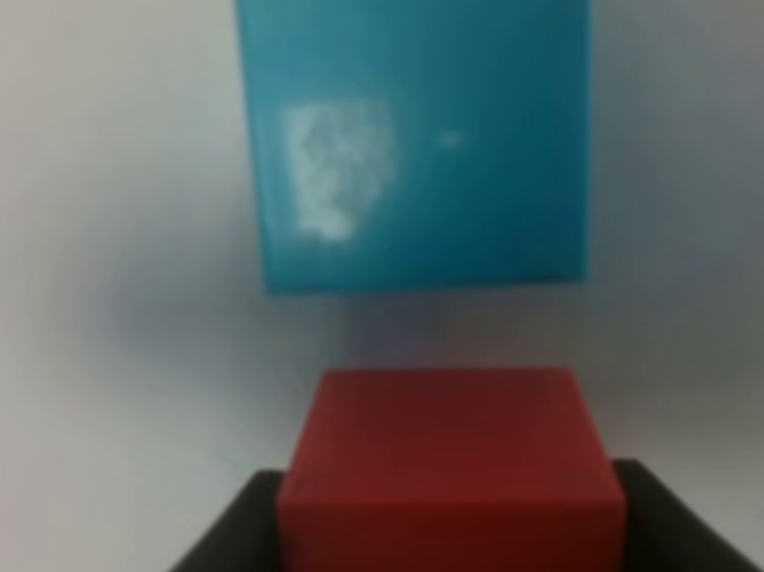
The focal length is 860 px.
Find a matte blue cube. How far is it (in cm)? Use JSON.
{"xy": [415, 77], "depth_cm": 10.1}
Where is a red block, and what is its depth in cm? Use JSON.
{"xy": [472, 524], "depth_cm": 11.2}
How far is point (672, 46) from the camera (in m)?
0.146
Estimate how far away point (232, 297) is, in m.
0.164
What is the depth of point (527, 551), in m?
0.113
